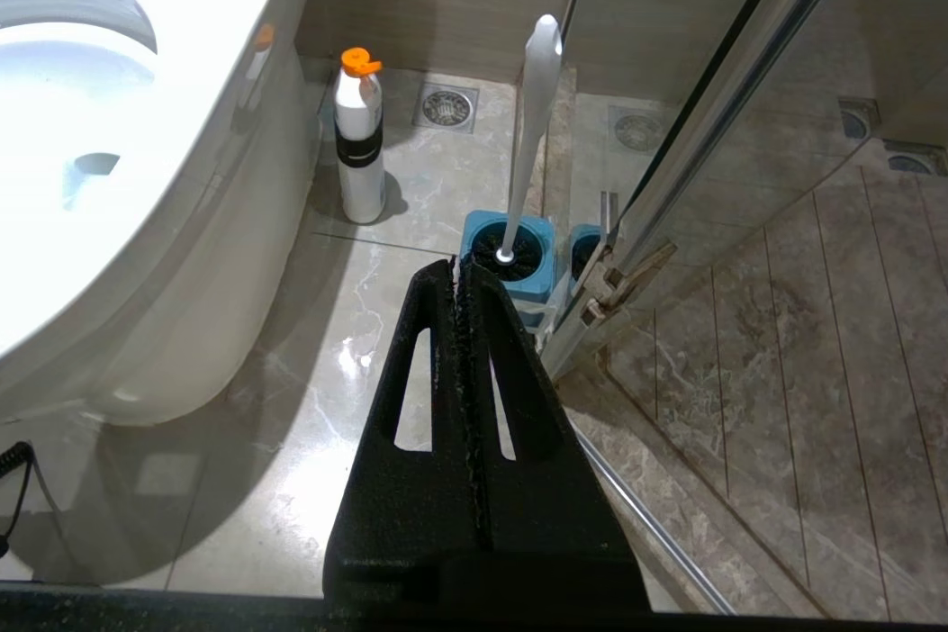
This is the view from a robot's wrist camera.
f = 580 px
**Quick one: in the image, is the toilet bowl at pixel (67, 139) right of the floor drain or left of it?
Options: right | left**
left

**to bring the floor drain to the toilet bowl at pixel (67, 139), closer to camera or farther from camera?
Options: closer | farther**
closer

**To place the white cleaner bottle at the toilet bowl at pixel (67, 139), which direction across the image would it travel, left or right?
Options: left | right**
left

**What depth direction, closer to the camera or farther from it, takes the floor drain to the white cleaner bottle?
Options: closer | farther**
closer

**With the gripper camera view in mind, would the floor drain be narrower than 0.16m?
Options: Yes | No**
Yes

